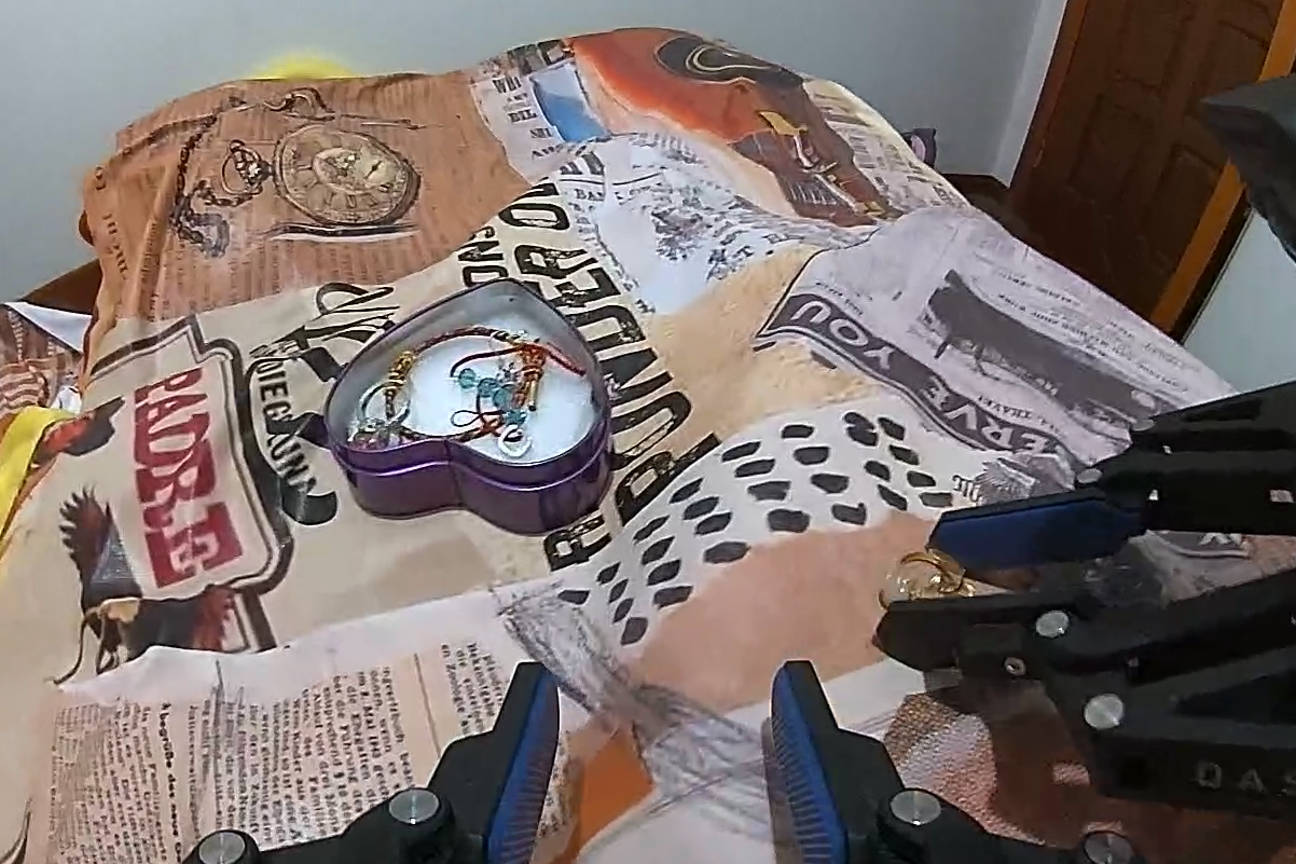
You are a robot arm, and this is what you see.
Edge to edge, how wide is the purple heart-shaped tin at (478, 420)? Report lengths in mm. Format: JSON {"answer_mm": 100}
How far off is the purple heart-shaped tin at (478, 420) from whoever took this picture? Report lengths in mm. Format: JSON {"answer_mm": 223}
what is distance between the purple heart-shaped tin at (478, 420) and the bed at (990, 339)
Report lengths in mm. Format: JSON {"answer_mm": 230}
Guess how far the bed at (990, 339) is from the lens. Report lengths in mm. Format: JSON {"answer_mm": 278}
